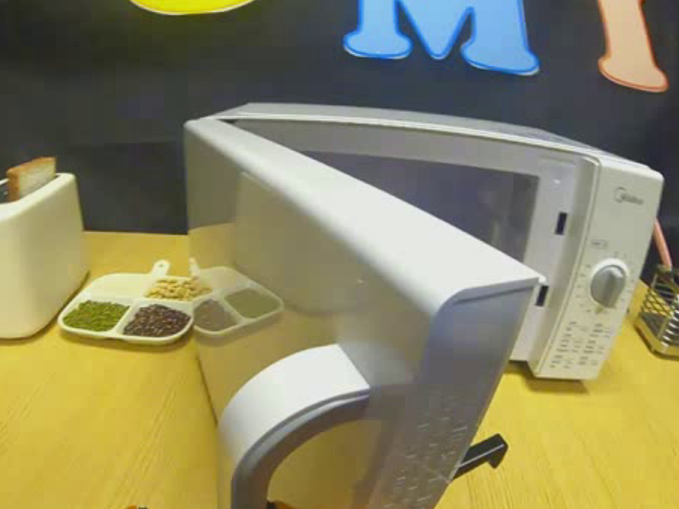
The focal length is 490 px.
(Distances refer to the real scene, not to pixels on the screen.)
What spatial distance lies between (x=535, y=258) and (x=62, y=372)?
1.490 feet

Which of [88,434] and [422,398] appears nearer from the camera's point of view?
[422,398]

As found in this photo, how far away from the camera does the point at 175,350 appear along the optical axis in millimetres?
455

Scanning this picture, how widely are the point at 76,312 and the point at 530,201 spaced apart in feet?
1.614

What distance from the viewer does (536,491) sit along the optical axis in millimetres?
311

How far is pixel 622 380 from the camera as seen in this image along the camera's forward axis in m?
0.455

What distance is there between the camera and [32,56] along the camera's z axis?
2.355ft

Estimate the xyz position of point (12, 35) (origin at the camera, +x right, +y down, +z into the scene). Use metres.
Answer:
(-0.560, -0.510, 0.695)

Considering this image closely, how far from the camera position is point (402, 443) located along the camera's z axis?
0.374ft

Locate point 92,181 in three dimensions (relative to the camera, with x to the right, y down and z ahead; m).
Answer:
(-0.439, -0.166, 0.814)

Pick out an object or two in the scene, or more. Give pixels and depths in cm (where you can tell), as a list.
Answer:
- microwave door [369,315]: 12.2 cm
- wire basket [675,309]
- toaster [5,255]: 40.8 cm

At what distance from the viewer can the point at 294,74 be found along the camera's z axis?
2.566ft

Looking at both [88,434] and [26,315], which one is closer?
[88,434]

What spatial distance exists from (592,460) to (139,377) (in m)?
0.416

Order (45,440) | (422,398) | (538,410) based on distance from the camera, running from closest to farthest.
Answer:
(422,398)
(45,440)
(538,410)

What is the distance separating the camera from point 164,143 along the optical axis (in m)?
0.806

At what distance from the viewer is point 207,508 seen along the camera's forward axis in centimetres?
27.5

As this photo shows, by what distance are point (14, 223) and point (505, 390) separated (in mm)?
507
